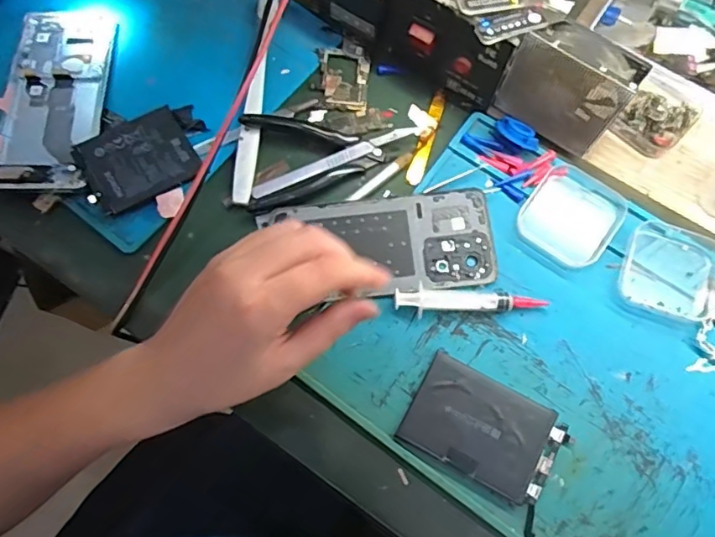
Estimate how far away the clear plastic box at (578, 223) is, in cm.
40.2
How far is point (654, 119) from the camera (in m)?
0.422
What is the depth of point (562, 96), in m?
0.378
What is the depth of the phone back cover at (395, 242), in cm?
39.6
